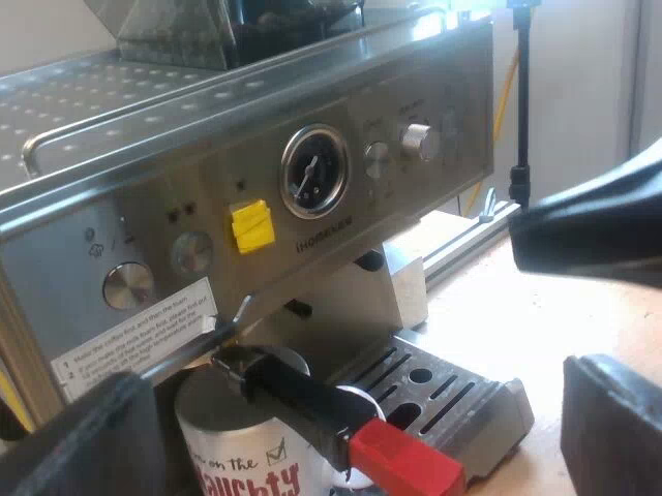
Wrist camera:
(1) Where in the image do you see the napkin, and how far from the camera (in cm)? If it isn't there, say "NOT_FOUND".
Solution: NOT_FOUND
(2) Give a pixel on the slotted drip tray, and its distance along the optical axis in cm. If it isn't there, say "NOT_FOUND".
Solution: (455, 398), 47.5 centimeters
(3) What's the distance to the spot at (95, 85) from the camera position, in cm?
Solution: Depth: 34.5 centimeters.
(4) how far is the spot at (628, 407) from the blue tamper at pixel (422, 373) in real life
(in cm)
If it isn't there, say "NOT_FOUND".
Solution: NOT_FOUND
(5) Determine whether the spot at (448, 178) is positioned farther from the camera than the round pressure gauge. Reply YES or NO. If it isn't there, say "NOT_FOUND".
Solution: YES
